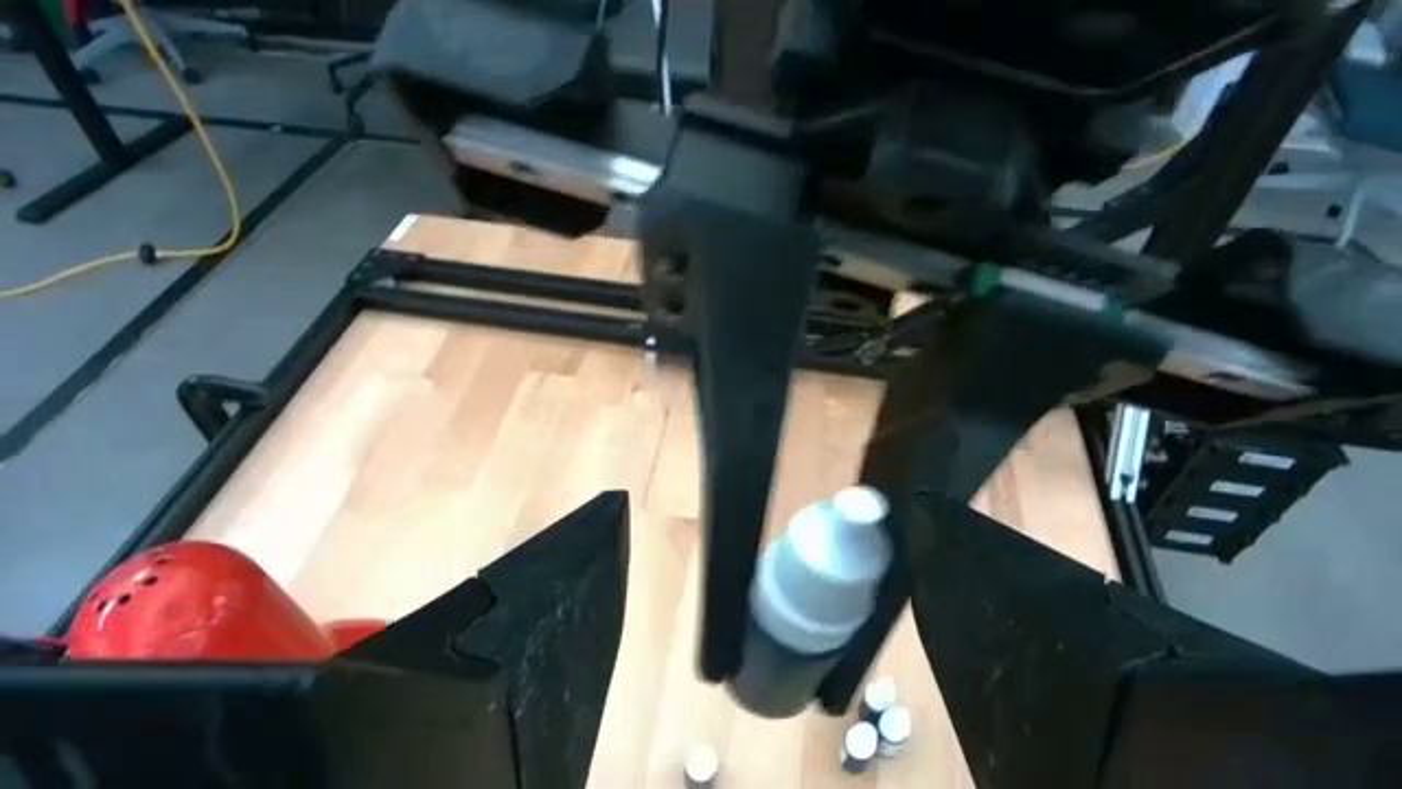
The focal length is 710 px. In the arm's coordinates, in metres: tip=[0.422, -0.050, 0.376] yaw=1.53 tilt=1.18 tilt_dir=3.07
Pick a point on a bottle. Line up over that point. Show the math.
Bottle: pixel (824, 562)
Going straight down, the gripper lands at: (765, 567)
Error right in the image ≈ 0.005 m
Error up in the image ≈ -0.010 m
Image right, in the arm's axes = (cos(yaw), sin(yaw)) = (cos(1.53), sin(1.53)) = (0.041, 0.999)
Image up, in the arm's axes = (-sin(yaw), cos(yaw)) = (-0.999, 0.041)
Move = error right * image right + error up * image up = 0.005 * (0.041, 0.999) + (-0.010) * (-0.999, 0.041) = (0.010, 0.005) m
Target = tip + move = (0.422, -0.050) + (0.010, 0.005) = (0.432, -0.045) m
Distance to move = sqrt(0.010^2 + 0.005^2) = 0.011 m
Lined up to begin with (within 0.02 m)? 0.011 < 0.02, so yes
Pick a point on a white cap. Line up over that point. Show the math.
White cap: pixel (859, 741)
Going straight down, the gripper lands at: (765, 567)
Error right in the image ≈ 0.101 m
Error up in the image ≈ 0.106 m, ignoring height (the point only appears below the landing spot because of the viewpoint)
Image right, in the arm's axes = (cos(yaw), sin(yaw)) = (cos(1.53), sin(1.53)) = (0.041, 0.999)
Image up, in the arm's axes = (-sin(yaw), cos(yaw)) = (-0.999, 0.041)
Move = error right * image right + error up * image up = 0.101 * (0.041, 0.999) + 0.106 * (-0.999, 0.041) = (-0.102, 0.105) m
Target = tip + move = (0.422, -0.050) + (-0.102, 0.105) = (0.320, 0.055) m
Distance to move = sqrt((-0.102)^2 + 0.105^2) = 0.146 m
Lined up to begin with (within 0.02 m)? 0.146 >= 0.02, so no
